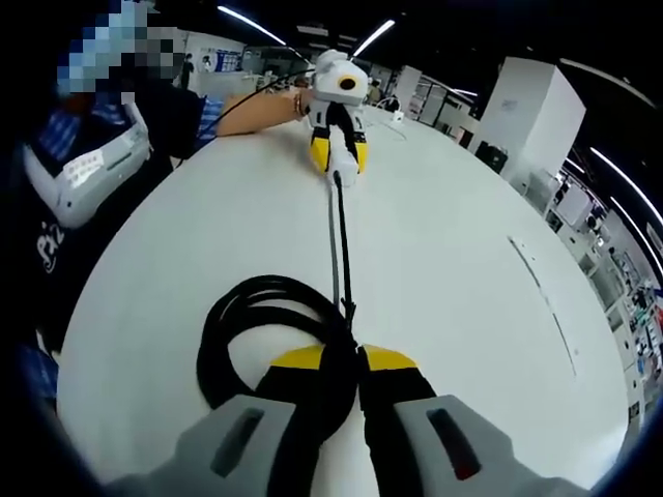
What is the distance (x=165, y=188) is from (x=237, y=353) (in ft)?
0.732

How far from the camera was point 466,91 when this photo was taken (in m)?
4.083

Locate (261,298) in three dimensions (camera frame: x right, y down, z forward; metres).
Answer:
(-0.056, 0.032, 0.140)

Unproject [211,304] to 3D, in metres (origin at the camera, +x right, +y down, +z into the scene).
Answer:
(-0.088, 0.035, 0.124)

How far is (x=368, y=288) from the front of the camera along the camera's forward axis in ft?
0.562

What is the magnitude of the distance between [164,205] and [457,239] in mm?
363

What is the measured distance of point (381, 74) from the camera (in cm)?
441.6

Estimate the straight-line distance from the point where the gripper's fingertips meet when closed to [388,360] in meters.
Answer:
0.039

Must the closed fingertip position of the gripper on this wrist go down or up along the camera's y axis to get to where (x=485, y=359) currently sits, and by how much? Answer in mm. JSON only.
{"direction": "down", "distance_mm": 38}

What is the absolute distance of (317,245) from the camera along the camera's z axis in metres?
0.190

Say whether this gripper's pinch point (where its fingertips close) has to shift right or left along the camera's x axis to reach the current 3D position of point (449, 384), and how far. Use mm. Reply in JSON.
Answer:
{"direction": "right", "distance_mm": 65}

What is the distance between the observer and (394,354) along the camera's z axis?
9.6cm

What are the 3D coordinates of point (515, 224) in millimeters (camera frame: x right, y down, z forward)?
(440, -73, 432)

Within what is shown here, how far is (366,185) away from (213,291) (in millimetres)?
245

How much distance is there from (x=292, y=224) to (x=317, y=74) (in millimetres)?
246

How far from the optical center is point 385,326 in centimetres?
15.0

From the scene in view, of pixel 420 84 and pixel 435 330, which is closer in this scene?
pixel 435 330

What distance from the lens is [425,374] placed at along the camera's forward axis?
0.419 ft

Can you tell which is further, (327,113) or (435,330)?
(327,113)

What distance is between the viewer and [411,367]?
0.272 ft

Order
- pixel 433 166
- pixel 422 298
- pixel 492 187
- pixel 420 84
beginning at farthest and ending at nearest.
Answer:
1. pixel 420 84
2. pixel 492 187
3. pixel 433 166
4. pixel 422 298

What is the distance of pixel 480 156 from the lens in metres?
2.314

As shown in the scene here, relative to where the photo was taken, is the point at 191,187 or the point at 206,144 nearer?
the point at 191,187

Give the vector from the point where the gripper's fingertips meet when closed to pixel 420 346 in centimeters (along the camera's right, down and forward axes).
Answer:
(4.5, 1.4, 1.6)

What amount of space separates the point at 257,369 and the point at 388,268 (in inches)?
5.38

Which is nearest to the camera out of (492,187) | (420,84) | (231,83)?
(492,187)

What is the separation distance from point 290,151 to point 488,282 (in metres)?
0.354
